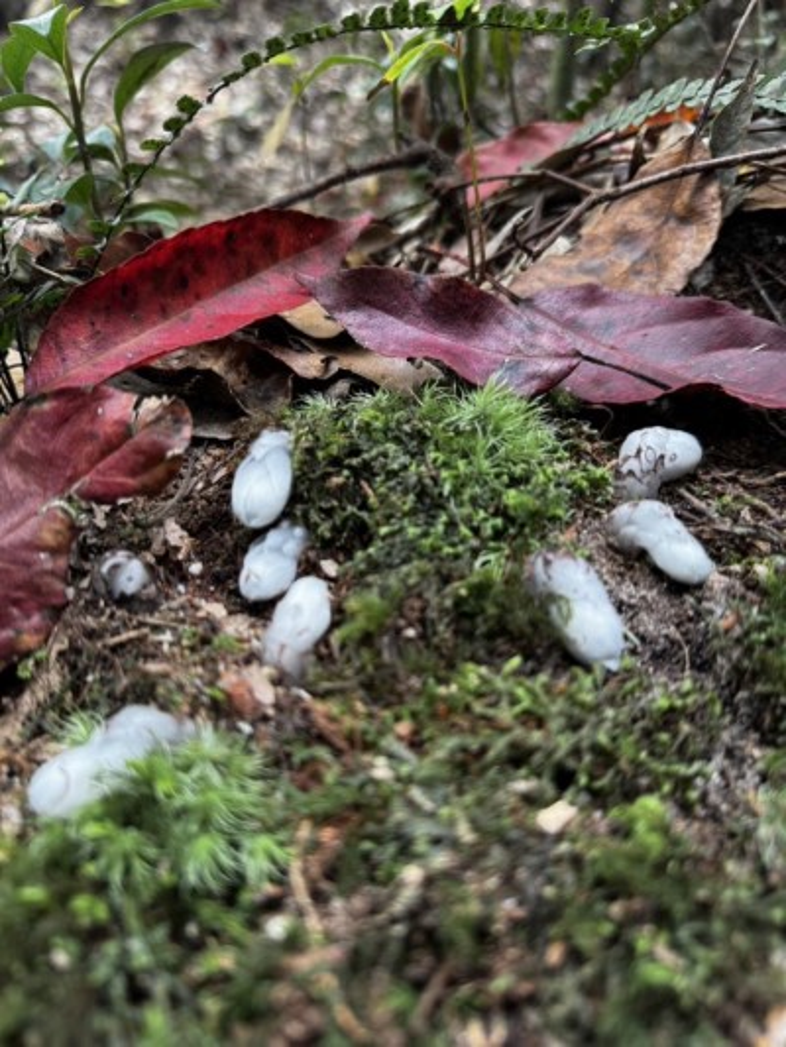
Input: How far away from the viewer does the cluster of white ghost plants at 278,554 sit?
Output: 13.8 in
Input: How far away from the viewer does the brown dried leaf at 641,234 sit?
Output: 17.7 in
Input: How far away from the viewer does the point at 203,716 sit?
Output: 12.6 in
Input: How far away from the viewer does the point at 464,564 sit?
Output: 13.3 in
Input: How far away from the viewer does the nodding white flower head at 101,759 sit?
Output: 12.0 in
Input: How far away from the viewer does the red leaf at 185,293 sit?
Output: 15.5 in
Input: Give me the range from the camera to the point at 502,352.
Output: 15.5 in
